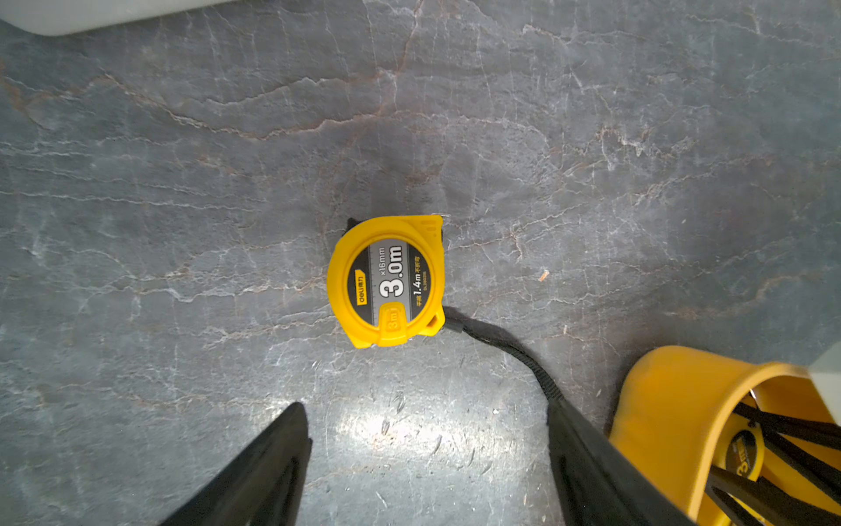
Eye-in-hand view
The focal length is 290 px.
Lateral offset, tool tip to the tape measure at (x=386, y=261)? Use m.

0.018 to the left

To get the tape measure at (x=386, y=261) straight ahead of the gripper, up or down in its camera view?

up

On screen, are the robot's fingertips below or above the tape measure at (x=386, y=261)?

below

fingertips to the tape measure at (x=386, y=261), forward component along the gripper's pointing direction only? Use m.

0.060

